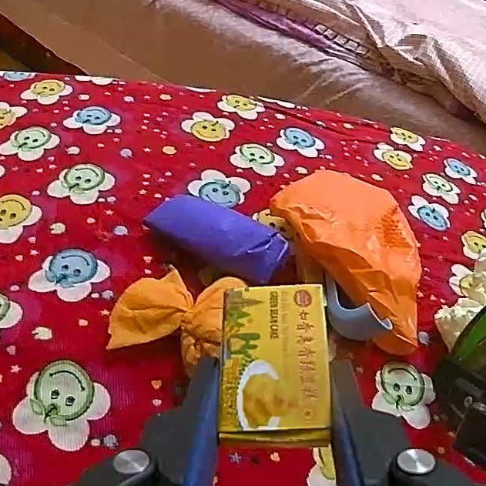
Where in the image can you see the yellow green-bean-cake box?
[275, 370]
